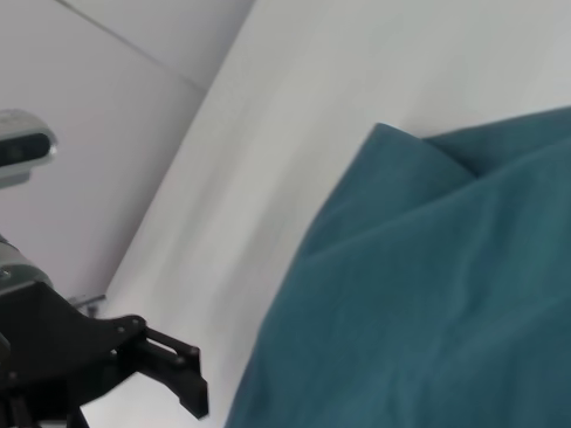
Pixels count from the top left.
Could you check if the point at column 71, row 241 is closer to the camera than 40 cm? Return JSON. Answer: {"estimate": false}
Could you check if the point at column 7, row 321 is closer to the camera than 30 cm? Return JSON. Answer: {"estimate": false}
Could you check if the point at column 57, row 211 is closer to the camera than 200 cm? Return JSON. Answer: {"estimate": true}
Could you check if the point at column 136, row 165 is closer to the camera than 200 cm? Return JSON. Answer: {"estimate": true}
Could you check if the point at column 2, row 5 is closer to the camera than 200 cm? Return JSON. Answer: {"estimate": true}
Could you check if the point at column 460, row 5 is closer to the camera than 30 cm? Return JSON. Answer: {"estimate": false}
